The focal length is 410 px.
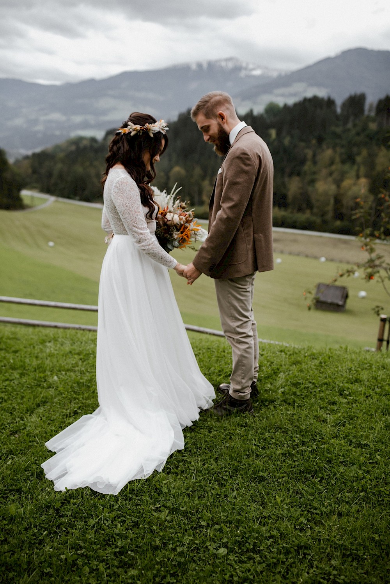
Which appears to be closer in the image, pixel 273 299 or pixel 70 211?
pixel 273 299

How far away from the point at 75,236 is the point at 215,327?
107 feet

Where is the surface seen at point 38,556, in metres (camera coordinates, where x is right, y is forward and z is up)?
(-0.76, 2.01, -1.29)

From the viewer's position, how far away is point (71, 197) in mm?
67375

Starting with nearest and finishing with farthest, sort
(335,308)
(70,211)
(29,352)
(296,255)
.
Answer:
1. (29,352)
2. (335,308)
3. (296,255)
4. (70,211)

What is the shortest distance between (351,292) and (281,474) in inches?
1060

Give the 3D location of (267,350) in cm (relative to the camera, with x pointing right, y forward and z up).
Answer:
(82, 466, -66)

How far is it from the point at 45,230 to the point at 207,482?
4574 cm

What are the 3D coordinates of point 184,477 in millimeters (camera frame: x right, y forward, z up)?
(-65, 2590, -1165)

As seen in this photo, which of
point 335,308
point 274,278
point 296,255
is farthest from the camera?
point 296,255

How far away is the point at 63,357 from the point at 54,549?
8.55 ft

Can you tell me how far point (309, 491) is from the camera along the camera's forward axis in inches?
96.2

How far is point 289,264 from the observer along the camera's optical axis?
35.6m

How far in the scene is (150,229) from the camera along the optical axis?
3.05 m

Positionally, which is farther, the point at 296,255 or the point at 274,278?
the point at 296,255

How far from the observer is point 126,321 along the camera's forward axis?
2998 mm

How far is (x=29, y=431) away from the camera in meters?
3.13

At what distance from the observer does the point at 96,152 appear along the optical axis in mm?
74500

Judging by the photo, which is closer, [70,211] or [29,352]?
[29,352]

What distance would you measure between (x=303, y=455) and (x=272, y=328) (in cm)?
1264

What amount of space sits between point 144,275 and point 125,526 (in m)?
1.61

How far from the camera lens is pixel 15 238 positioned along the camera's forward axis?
41406 mm

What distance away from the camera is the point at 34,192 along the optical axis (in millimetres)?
68000
